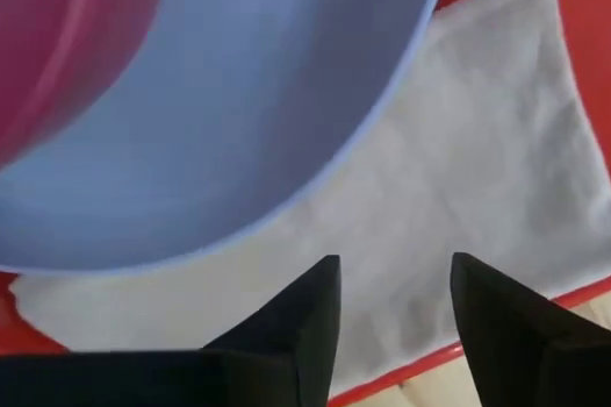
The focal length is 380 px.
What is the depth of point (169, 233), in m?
0.138
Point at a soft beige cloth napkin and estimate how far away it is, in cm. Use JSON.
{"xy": [472, 176], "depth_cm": 15.8}
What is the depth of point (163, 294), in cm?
17.6
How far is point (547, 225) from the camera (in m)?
0.162
